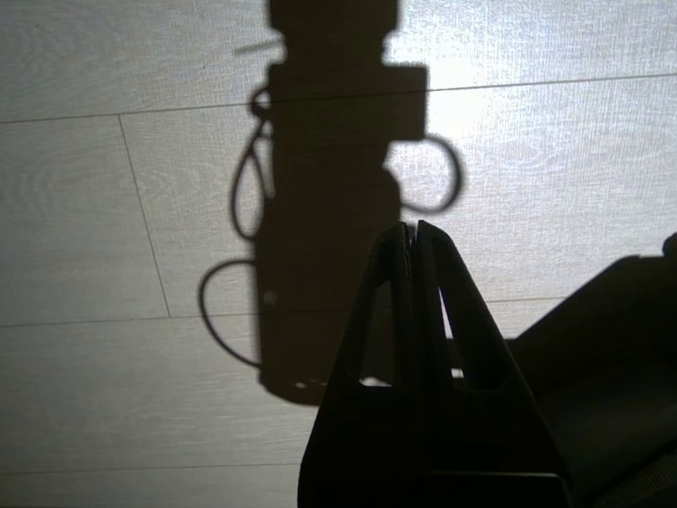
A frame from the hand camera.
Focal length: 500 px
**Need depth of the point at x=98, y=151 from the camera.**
The camera is 45.3 centimeters from the point at x=98, y=151.

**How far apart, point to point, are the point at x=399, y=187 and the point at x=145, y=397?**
Around 36.1 centimeters, point to point.

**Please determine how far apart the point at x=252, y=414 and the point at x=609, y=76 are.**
Looks like 47.8 centimeters.

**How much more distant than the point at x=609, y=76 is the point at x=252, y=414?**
Close to 16.2 centimeters.

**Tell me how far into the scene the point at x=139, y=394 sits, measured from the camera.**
It's about 55.7 centimeters away.

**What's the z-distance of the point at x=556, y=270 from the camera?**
Approximately 46.3 centimeters.

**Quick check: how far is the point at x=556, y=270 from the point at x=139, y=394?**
Somewhere around 45.5 centimeters.

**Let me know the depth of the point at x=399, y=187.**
Estimated at 44.4 centimeters.

